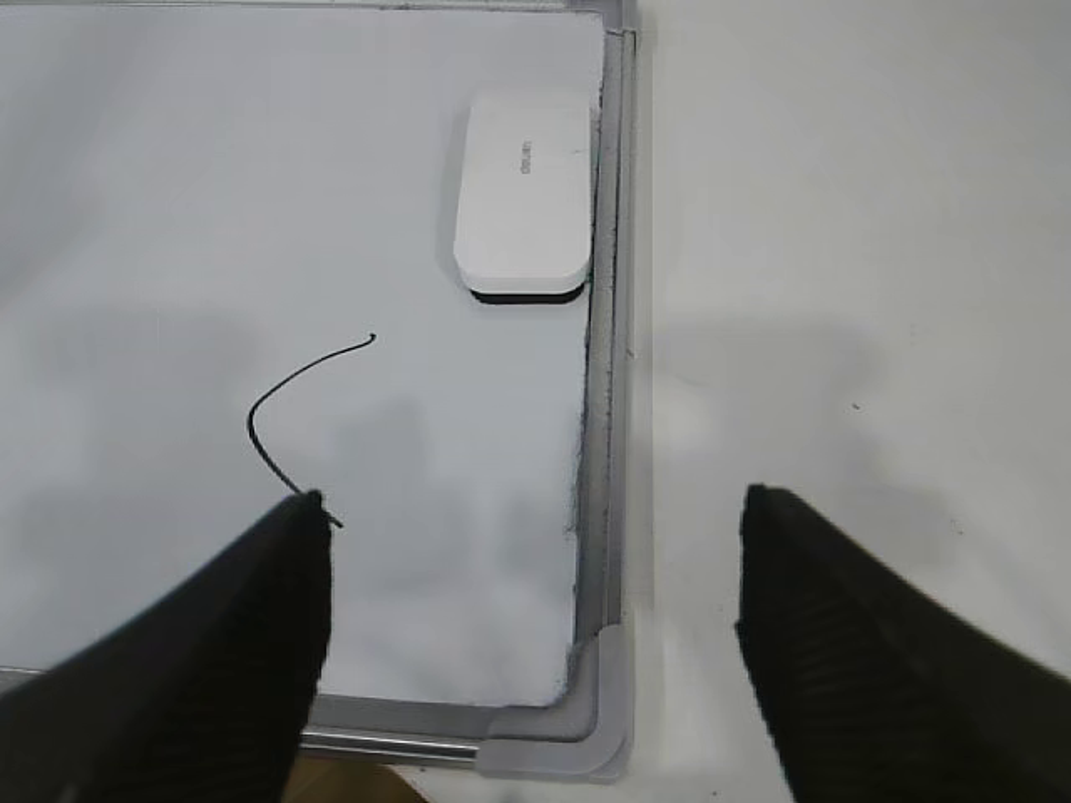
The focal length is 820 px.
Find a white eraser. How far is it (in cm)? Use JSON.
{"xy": [522, 238], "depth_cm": 35.8}
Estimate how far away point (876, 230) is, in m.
0.391
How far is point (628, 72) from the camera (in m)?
0.459
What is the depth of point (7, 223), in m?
0.418
